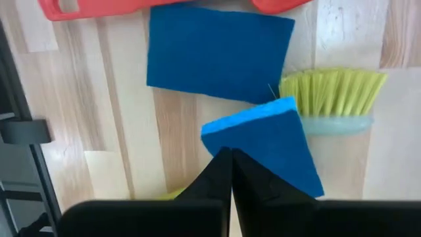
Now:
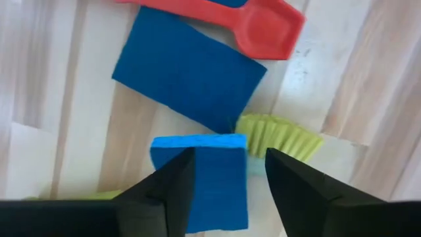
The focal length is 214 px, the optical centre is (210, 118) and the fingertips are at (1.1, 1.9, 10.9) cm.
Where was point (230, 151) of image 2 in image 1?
[280, 116]
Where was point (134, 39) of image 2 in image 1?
[155, 41]
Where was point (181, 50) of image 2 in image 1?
[201, 34]
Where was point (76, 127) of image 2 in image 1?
[132, 139]
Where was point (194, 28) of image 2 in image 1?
[206, 8]
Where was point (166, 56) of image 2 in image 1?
[188, 46]
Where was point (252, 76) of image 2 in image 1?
[281, 34]
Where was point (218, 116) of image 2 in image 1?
[257, 88]
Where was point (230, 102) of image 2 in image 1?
[265, 69]
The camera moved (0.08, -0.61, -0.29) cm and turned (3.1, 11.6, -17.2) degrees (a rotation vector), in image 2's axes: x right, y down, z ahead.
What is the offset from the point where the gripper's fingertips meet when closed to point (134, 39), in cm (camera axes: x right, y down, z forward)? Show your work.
Same point in image 1: (155, 41)
Lens distortion: small
Without the rotation = (155, 41) rotated by (-3.1, -11.6, 17.2) degrees = (134, 29)
Parallax in y = 29 - 39 = -10 px
Pixels from centre = 29 - 118 = -89 px
Depth = (focal length * move down - pixels from centre * move ahead) / parallax = (214 * (-0.61) - (-89) * (-0.29)) / (-10) = (-130.54 - 25.81) / (-10) = -156.35 / (-10) = 15.6 cm
Right of the camera = (x - centre x) * depth / focal length = (134 - 210) * 15.6 / 214 = -5.5 cm
Down from the camera = (y - centre y) * depth / focal length = (39 - 118) * 15.6 / 214 = -5.8 cm
Offset = (right, down, depth) - fingertips = (-5.5, -5.8, 15.6) - (1.1, 1.9, 10.9) = (-6.6, -7.7, 4.7) cm
Between the fingers? no
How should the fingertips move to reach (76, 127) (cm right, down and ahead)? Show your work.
Same point in image 1: (132, 139)
Lens distortion: small
Without the rotation = (132, 139) rotated by (-3.1, -11.6, 17.2) degrees = (73, 120)
Parallax in y = 120 - 127 = -7 px, too small to triangulate
Depth ~ 18.3 cm
Right of the camera = (x - centre x) * depth / focal length = (76 - 210) * 18.3 / 214 = -11.5 cm
Down from the camera = (y - centre y) * depth / focal length = (127 - 118) * 18.3 / 214 = 0.8 cm
Offset = (right, down, depth) - fingertips = (-11.5, 0.8, 18.3) - (1.1, 1.9, 10.9) = (-12.6, -1.1, 7.4) cm
Between the fingers? no
